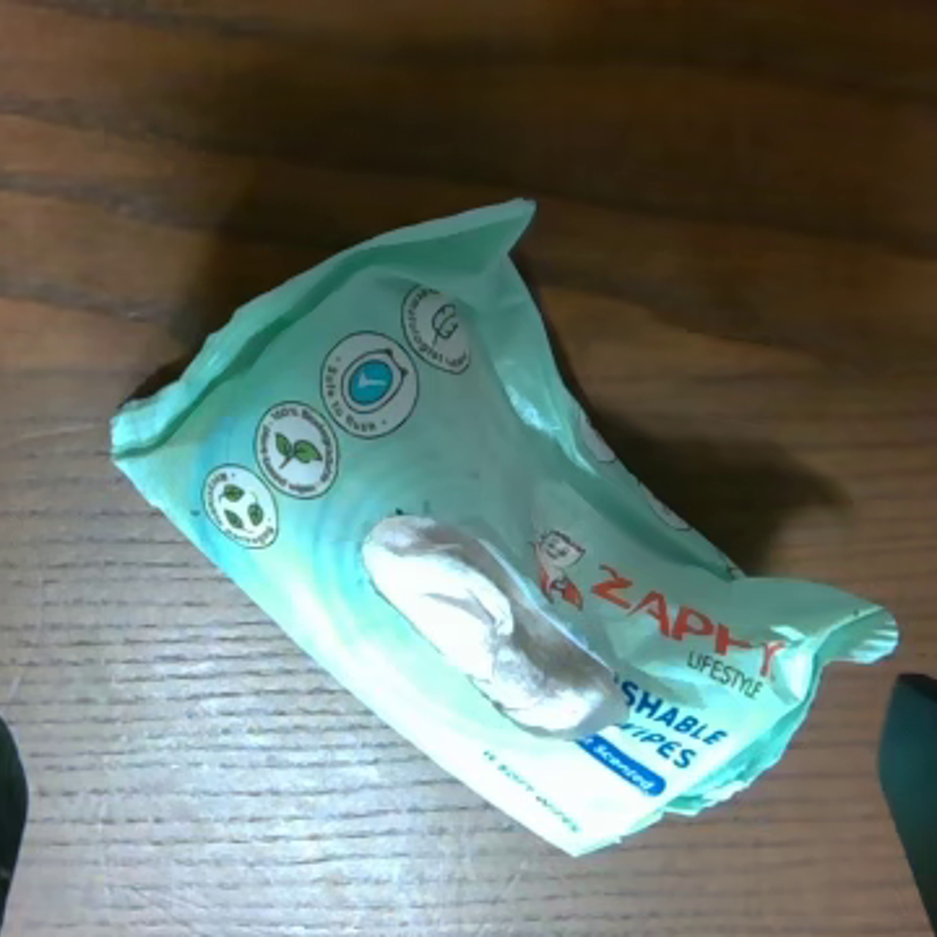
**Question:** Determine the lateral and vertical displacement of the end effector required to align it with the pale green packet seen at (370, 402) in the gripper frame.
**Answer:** Go 8mm left and 30mm up.

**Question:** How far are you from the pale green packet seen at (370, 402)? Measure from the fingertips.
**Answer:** 49mm in a straight line.

